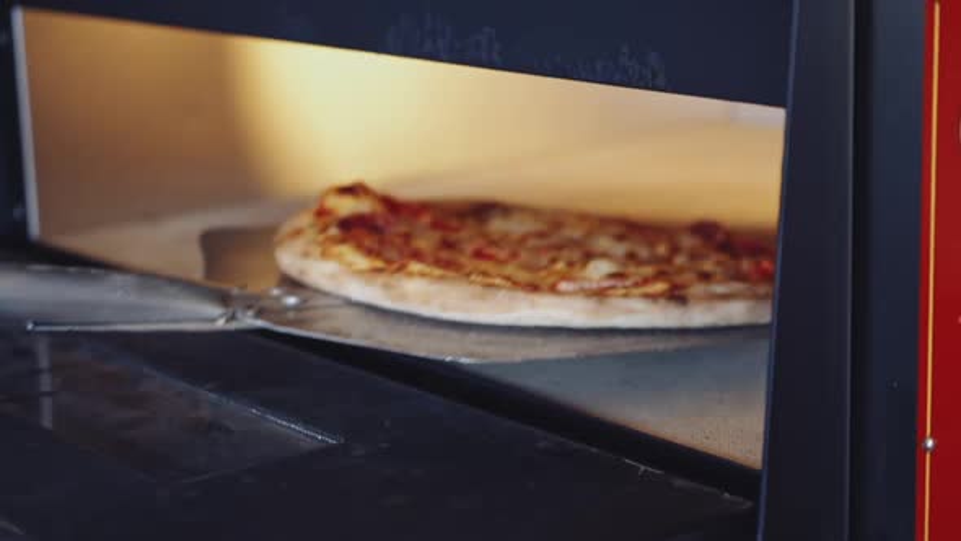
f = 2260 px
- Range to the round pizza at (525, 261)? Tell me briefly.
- Close to 1.35 m.
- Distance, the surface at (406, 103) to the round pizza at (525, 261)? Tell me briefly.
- Estimated: 0.31 m.
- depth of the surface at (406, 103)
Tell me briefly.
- Around 1.62 m.
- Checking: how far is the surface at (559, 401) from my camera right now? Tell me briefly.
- The depth is 1.14 m.
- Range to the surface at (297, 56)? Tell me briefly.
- Depth: 1.55 m.
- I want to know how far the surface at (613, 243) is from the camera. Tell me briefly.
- 1.39 m from the camera.
